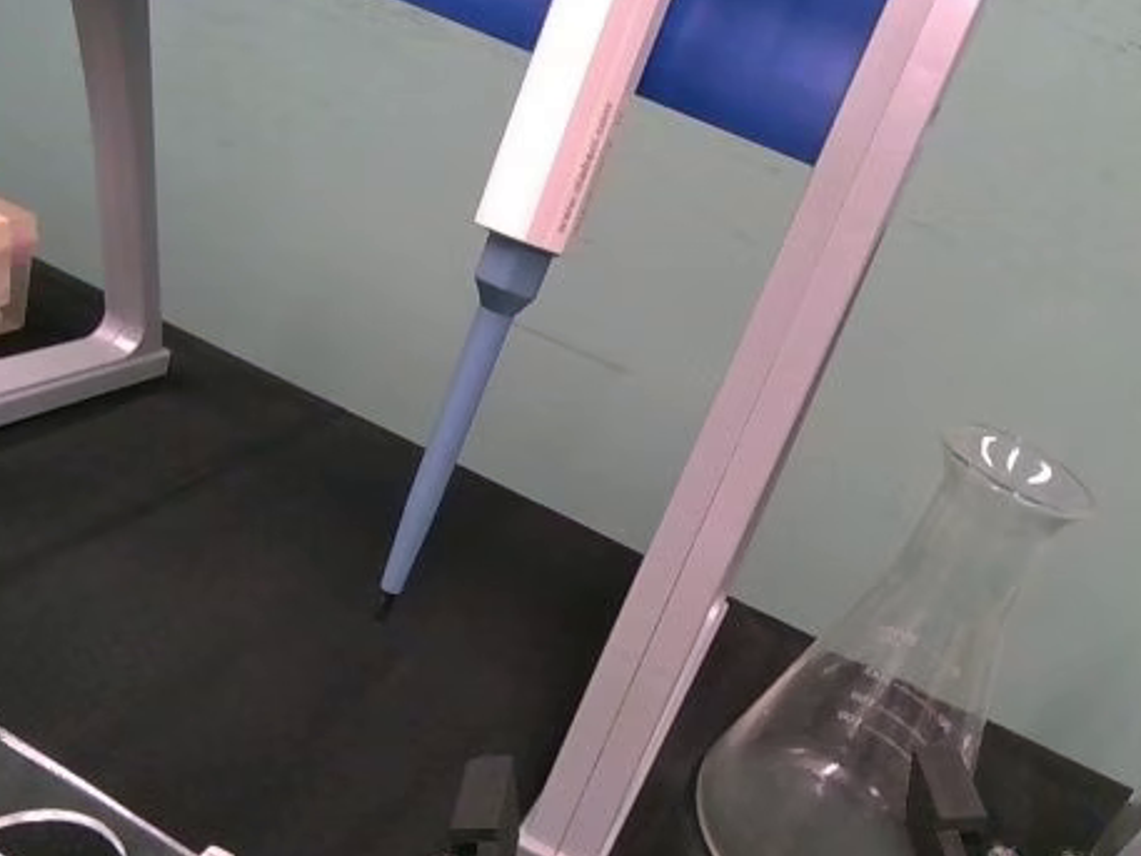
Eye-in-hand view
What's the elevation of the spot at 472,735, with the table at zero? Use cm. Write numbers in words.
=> Zero centimetres.
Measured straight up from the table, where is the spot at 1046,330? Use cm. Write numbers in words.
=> Twelve centimetres.
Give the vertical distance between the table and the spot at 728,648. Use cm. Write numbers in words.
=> Zero centimetres.
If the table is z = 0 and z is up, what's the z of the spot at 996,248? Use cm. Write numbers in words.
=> Fifteen centimetres.
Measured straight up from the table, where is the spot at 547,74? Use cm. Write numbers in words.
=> Twenty centimetres.
